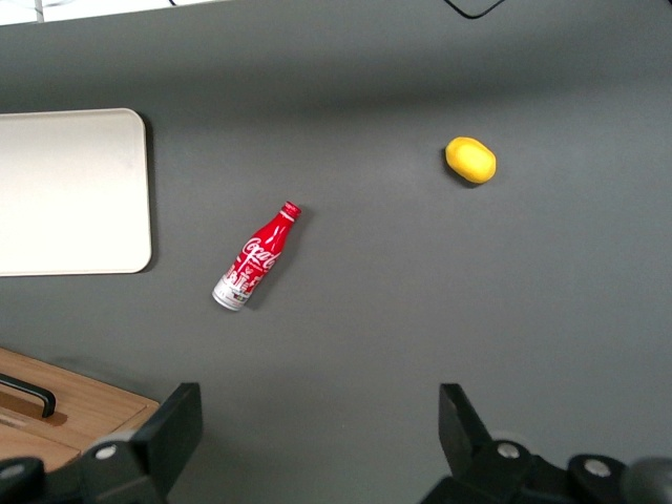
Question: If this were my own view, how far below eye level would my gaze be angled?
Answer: 86 degrees

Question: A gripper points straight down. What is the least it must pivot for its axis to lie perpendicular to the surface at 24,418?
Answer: 89 degrees

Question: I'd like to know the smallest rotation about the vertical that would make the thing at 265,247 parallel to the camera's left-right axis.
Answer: 53 degrees

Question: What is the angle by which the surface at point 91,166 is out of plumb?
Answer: 90 degrees

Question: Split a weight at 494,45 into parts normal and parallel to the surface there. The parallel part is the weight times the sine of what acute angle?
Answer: 0 degrees

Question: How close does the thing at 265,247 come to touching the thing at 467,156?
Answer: 0.240 m

